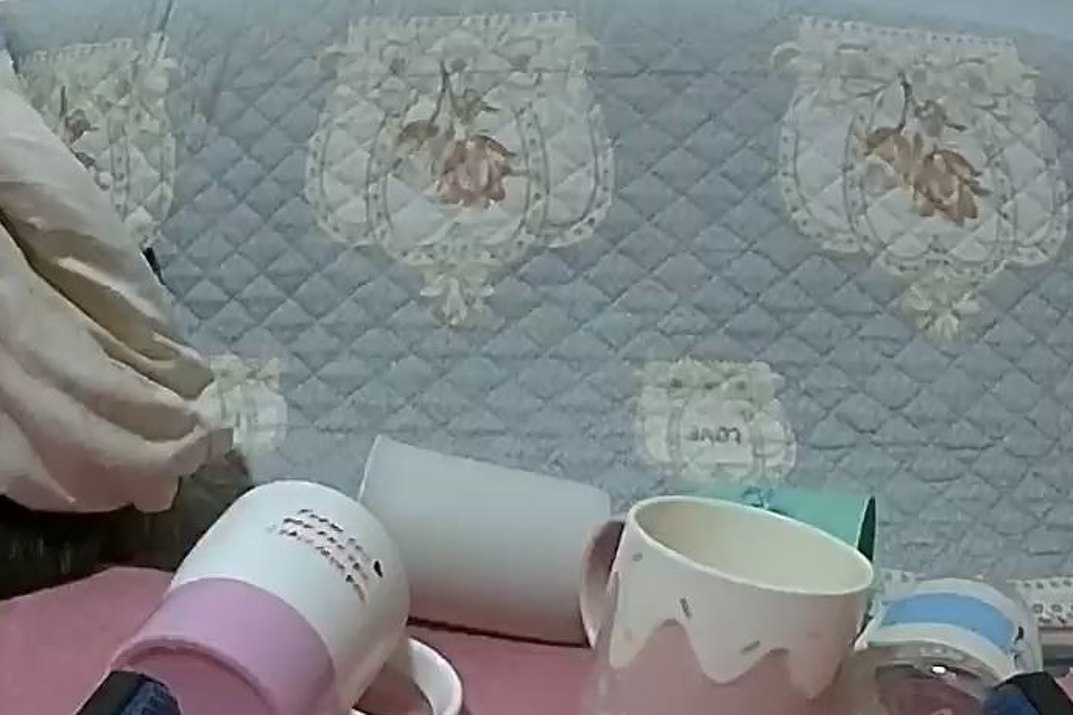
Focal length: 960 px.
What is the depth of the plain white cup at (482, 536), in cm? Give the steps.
Real span ~ 7.2 cm
Edges: (461, 629), (499, 466)
Span in pixels = sqrt((499 - 461)**2 + (629 - 466)**2) = 167 px
Distance = focal length * real span / span in pixels = 960 * 7.2 / 167 = 41.4 cm
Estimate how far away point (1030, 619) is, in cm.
36.2
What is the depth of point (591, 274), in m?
0.56
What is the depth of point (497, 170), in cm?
56.6
